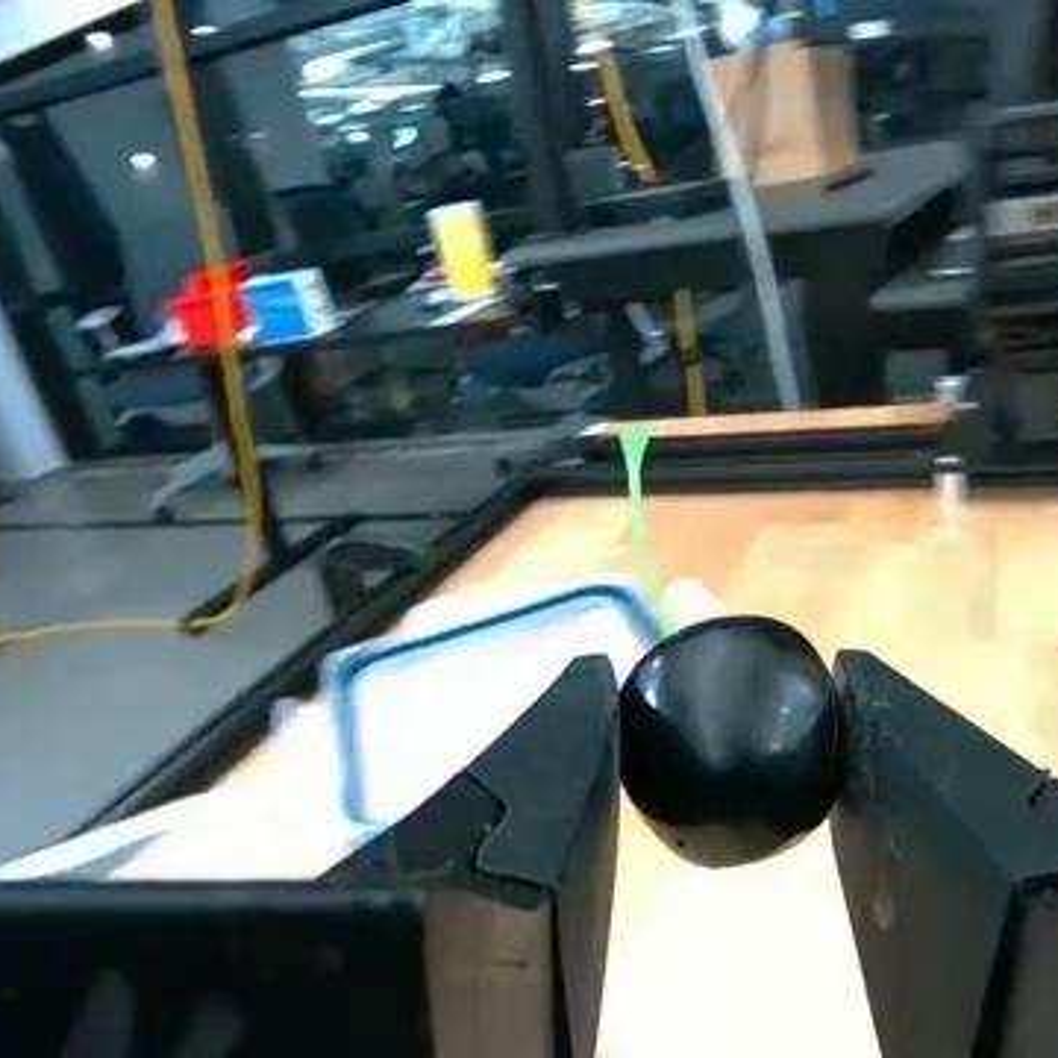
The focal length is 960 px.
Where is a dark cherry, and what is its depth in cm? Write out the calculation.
Position in the image: (727, 695)
Edge pixels: (730, 618), (730, 865)
Span in the image = 865 - 618 = 247 px
Physical span ~ 2.4 cm
Depth = focal length * physical span / span in the image = 960 * 2.4 / 247 = 9.3 cm
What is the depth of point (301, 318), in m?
2.438
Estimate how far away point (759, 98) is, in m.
1.033
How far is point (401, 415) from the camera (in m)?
4.012
